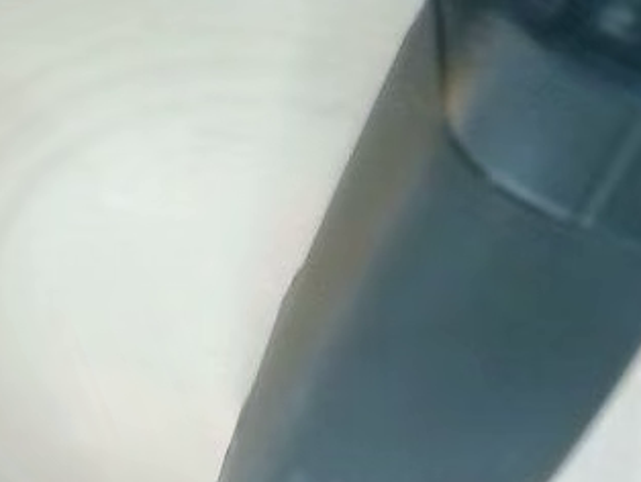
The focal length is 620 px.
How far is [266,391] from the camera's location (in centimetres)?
6.3

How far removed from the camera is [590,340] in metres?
0.047

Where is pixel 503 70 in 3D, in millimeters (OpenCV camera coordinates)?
(13, -12, 41)

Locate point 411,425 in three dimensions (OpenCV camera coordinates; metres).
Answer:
(0.008, 0.016, 0.054)

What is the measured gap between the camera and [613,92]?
1.52 inches

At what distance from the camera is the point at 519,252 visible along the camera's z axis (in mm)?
44

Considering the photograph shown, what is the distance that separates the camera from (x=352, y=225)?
5.2cm

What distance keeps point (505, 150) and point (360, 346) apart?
0.021 meters

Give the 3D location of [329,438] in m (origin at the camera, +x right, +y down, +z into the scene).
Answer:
(0.001, 0.017, 0.058)

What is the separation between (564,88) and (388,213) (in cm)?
1.6

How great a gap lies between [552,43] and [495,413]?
30mm

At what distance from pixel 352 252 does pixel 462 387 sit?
0.046ft

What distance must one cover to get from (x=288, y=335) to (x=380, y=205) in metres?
0.018

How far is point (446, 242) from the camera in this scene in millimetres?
46

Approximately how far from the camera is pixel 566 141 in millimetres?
41

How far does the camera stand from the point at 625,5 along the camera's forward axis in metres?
0.052

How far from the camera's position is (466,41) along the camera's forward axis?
1.69 inches
